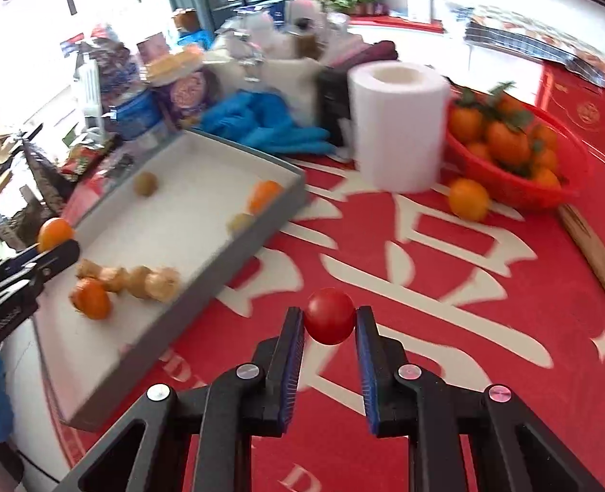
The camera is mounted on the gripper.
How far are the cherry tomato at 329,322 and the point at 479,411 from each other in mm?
63 mm

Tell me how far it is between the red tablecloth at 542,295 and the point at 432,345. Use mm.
99 mm

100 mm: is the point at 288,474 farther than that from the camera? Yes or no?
yes

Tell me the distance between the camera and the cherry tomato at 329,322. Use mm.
109 mm

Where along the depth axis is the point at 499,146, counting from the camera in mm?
193 mm

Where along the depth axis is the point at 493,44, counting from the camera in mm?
930 mm

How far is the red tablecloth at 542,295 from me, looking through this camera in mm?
165 mm

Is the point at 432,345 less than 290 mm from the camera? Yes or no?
yes

